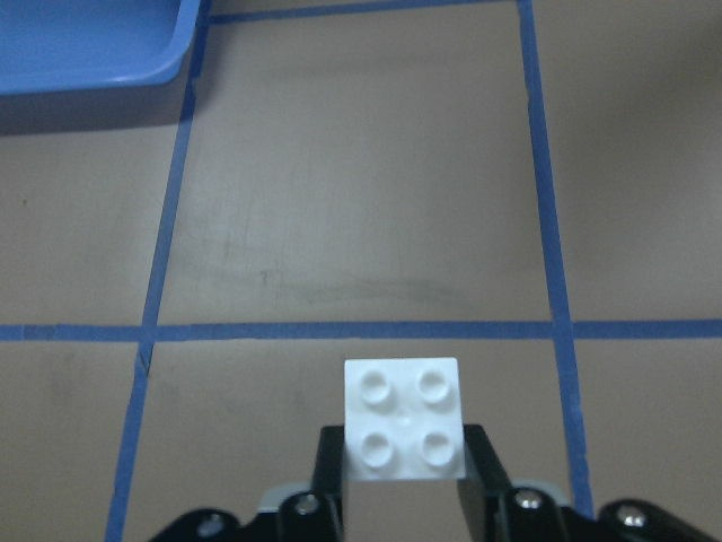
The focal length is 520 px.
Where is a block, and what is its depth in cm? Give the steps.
Position in the image: (404, 429)
Edges: (403, 359), (406, 479)
Apparent span = √((406 − 403)² + (479 − 359)²) = 120 px
Physical span ≈ 3.1 cm
Distance from the camera = focal length × physical span ÷ apparent span = 520 × 3.1 ÷ 120 = 13.4 cm
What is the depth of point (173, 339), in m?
0.31
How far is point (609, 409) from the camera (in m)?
0.27
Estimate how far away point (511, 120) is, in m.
0.34
